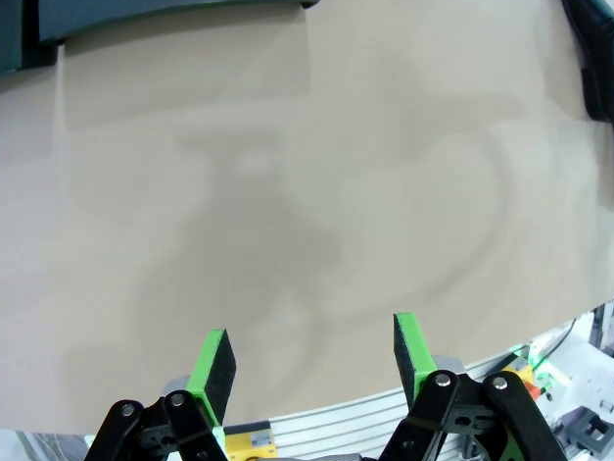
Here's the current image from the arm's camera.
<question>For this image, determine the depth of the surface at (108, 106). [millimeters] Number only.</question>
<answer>256</answer>
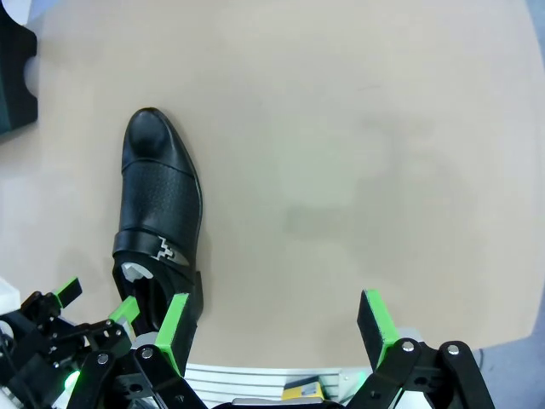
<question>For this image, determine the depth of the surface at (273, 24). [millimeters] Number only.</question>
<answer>305</answer>
